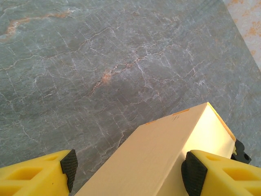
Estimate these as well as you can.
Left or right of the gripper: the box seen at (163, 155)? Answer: Right, I think.
